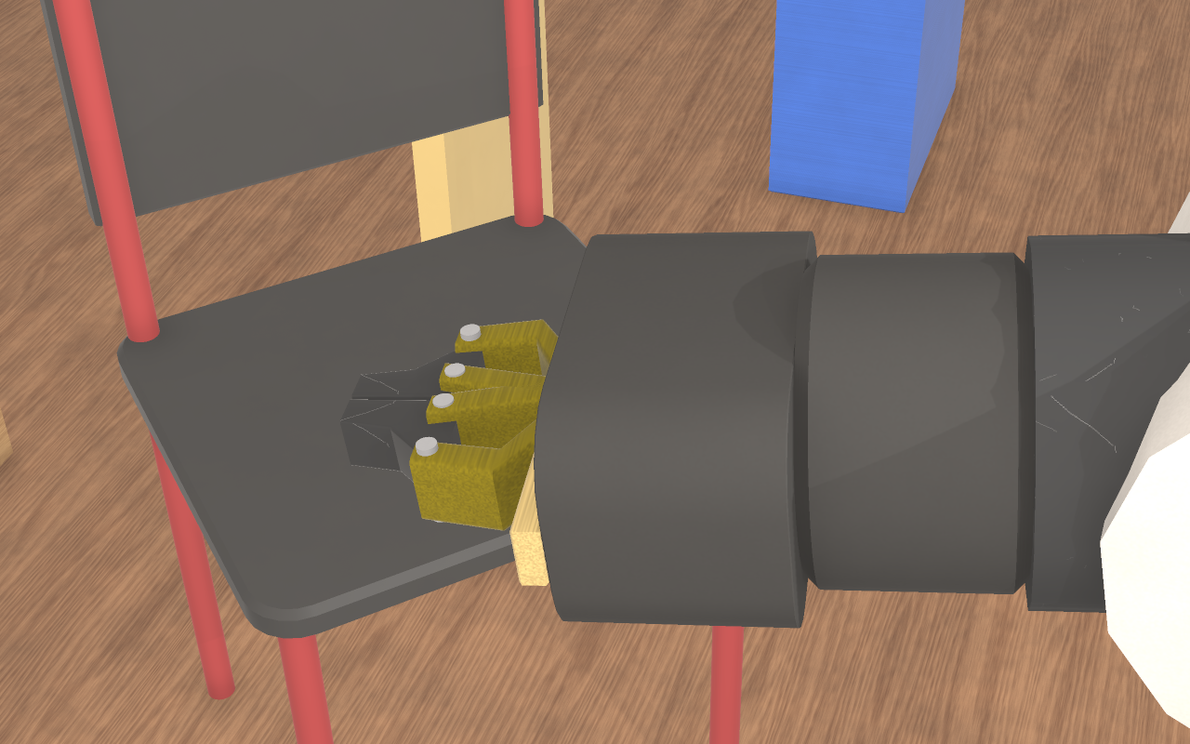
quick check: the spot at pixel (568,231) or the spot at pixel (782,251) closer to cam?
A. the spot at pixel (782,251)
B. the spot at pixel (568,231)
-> A. the spot at pixel (782,251)
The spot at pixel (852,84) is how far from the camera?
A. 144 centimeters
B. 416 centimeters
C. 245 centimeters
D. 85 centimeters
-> C. 245 centimeters
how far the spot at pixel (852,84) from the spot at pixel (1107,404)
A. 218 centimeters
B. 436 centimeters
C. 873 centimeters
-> A. 218 centimeters
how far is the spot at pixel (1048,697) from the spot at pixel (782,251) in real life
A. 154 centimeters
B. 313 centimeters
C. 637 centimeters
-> A. 154 centimeters
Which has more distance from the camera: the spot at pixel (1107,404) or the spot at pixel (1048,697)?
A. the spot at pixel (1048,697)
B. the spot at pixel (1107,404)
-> A. the spot at pixel (1048,697)
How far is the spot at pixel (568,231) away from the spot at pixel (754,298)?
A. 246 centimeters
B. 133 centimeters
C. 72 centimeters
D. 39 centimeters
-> B. 133 centimeters
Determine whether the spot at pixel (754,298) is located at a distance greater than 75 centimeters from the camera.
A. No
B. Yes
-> A. No
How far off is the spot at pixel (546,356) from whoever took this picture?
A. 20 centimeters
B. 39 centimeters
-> B. 39 centimeters
